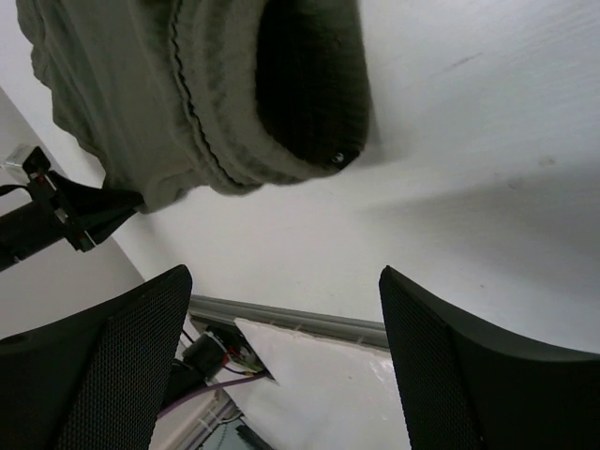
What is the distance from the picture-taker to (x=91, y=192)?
45.9 cm

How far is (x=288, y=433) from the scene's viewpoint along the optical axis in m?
0.702

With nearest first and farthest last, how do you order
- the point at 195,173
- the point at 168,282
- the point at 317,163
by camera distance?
the point at 168,282 → the point at 317,163 → the point at 195,173

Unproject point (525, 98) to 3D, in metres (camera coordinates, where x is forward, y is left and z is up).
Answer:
(0.136, -0.084, 0.049)

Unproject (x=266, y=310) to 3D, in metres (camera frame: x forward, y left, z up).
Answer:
(0.429, 0.039, -0.093)

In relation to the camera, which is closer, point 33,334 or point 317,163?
point 33,334

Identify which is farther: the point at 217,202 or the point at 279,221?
the point at 217,202

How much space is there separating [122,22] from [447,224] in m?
0.269

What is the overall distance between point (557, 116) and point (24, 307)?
854mm

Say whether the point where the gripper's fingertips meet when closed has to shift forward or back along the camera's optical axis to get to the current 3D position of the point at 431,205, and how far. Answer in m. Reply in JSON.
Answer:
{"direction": "forward", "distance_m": 0.043}

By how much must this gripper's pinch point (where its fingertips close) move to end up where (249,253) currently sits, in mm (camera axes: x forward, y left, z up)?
(221, 44, -6)

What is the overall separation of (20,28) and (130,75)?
205mm

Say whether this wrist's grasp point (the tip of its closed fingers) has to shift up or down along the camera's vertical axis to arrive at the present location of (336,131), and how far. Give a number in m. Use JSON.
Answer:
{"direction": "up", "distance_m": 0.067}

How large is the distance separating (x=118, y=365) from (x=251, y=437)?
1.055 metres

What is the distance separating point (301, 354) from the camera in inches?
16.42

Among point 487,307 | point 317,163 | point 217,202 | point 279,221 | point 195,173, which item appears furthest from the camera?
point 217,202

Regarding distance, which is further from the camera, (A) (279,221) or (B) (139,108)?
(B) (139,108)

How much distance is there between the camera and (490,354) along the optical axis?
0.210ft

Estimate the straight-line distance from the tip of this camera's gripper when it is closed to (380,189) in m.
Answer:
0.089

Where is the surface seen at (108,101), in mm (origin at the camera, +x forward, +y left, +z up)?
(357, 189, 127)

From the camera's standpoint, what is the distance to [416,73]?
158mm

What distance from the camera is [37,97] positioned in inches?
21.80

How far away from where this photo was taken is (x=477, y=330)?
3.25 inches

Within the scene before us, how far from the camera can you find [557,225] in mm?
156

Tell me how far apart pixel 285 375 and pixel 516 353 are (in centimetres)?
47.0

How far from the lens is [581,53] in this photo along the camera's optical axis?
11.9 cm
